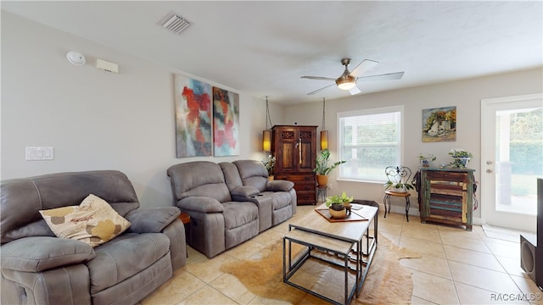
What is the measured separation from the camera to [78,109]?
7.07ft

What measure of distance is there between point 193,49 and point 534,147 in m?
4.92

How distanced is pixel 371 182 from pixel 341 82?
2.62 metres

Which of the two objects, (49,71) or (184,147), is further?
(184,147)

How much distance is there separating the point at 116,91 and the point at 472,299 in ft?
13.4

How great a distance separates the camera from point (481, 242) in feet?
8.87

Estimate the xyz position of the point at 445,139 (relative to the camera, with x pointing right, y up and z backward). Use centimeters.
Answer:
(305, 23, -359)

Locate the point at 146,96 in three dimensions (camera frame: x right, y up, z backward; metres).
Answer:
(-1.66, 0.75, -2.71)

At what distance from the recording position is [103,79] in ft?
7.60

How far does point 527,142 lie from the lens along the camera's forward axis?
303 centimetres

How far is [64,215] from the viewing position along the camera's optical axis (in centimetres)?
163

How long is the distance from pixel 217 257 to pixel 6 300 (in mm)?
1566

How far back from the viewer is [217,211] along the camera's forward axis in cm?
243

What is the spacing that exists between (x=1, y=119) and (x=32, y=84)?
395 mm

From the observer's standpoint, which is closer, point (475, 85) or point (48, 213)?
point (48, 213)

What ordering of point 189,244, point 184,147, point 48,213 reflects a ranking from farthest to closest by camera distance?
point 184,147, point 189,244, point 48,213

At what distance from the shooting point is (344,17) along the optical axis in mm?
1812

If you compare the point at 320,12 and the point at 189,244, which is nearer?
the point at 320,12

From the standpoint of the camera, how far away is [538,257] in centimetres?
185

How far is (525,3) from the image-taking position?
1.65 meters

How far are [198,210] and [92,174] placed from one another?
1096 mm

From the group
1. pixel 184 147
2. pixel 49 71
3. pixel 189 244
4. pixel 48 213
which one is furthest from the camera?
pixel 184 147

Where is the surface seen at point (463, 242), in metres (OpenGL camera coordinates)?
(2.56, -1.21, -2.72)
